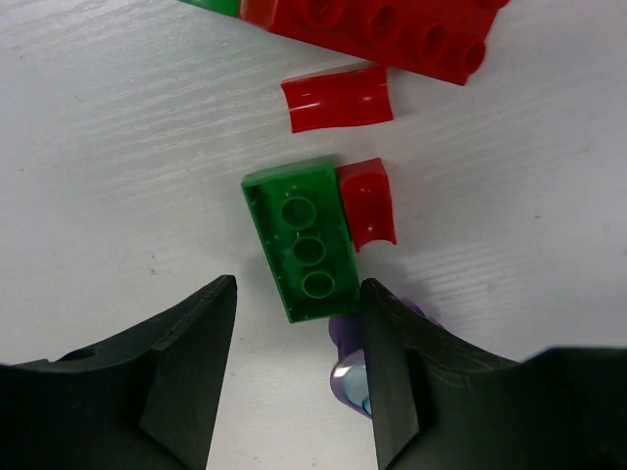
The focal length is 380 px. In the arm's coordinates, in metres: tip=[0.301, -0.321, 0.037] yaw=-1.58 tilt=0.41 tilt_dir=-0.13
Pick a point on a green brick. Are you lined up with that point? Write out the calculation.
Green brick: at (295, 203)
Spot straight below the gripper: (295, 284)
Gap right in the image ~ 0.001 m
Gap up in the image ~ 0.035 m
Image right, in the arm's axes = (cos(yaw), sin(yaw)) = (cos(-1.58), sin(-1.58)) = (-0.009, -1.000)
Image up, in the arm's axes = (-sin(yaw), cos(yaw)) = (1.000, -0.009)
Move = gap right * image right + gap up * image up = 0.001 * (-0.009, -1.000) + 0.035 * (1.000, -0.009) = (0.035, -0.001) m
Goal = tip + move = (0.301, -0.321) + (0.035, -0.001) = (0.336, -0.322) m
Distance to move = sqrt(0.035**2 + (-0.001)**2) = 0.035 m
Lined up (within 0.02 m)? 0.035 >= 0.02, so no
